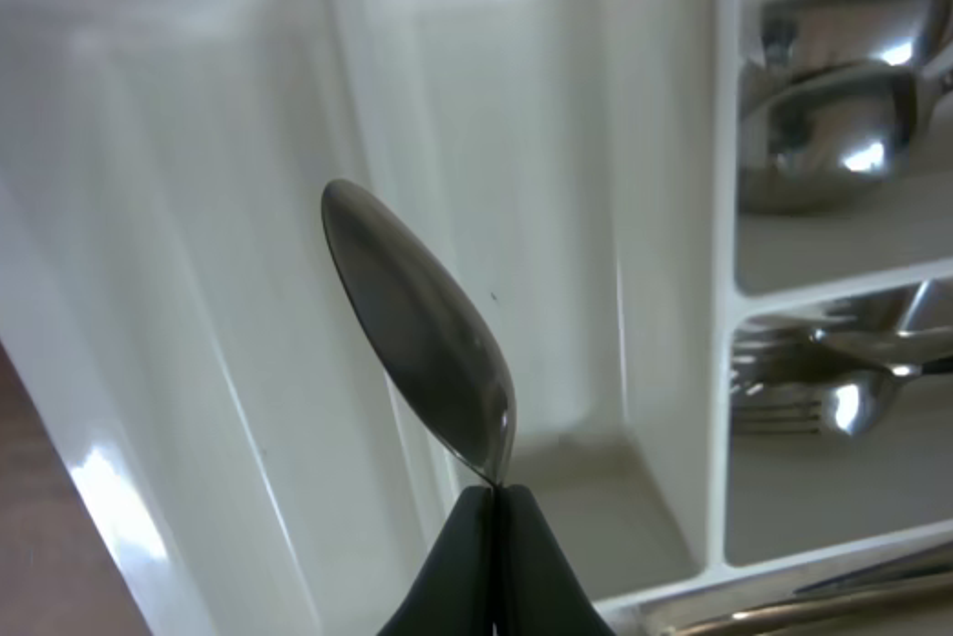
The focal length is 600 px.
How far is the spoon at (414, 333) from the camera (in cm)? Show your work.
Physical span ~ 1.8 cm
Edge pixels: (379, 357), (469, 297)
Span in the image = sqrt((469 - 379)**2 + (357 - 297)**2) = 108 px
Depth = focal length * physical span / span in the image = 600 * 1.8 / 108 = 10.0 cm
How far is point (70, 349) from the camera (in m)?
0.156
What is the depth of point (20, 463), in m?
0.199
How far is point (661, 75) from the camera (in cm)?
15.3
